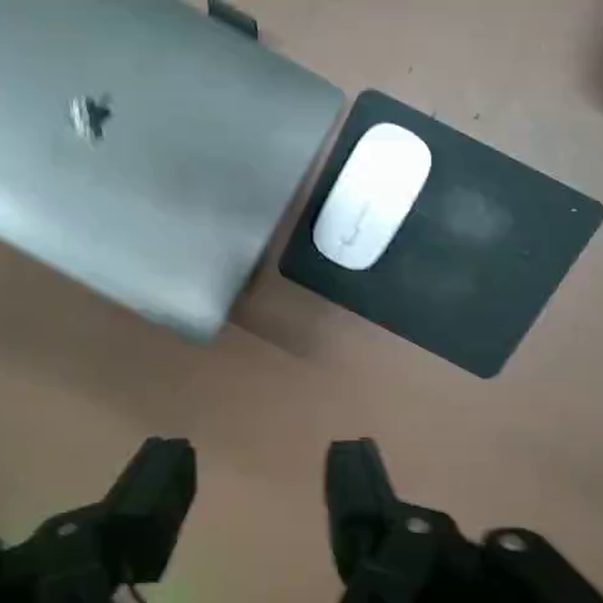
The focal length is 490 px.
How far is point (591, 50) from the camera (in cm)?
33.9
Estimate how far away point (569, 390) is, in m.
0.404
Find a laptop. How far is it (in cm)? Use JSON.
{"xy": [124, 138], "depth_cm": 34.1}
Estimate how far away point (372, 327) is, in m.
0.417
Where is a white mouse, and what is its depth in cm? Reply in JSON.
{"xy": [381, 181], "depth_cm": 36.0}
